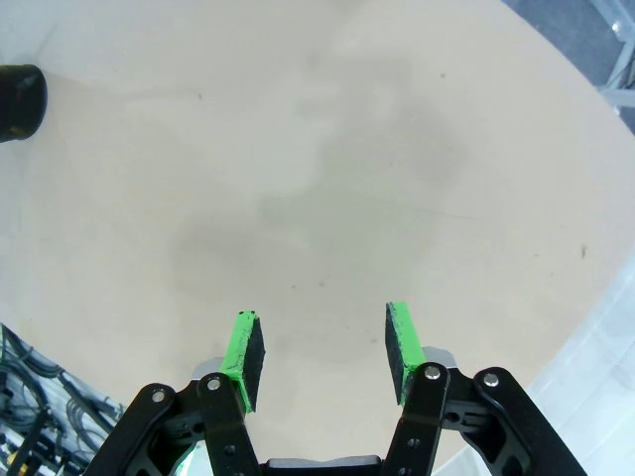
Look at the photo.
Looking through the camera, point <436, 298> is about 33.0 cm away.
Point <532, 83> sits 25.7 cm from the camera.
The estimated distance from point <451, 124> to point <208, 45> is 21.0 cm.
Checking point <485, 316> against point <451, 124>, the farther from the camera turns out to be point <485, 316>.
Of point <526, 90> and point <193, 422>, nearest the camera position is point <193, 422>.
Seen from the camera, point <208, 45> lies at a depth of 25.1 cm.
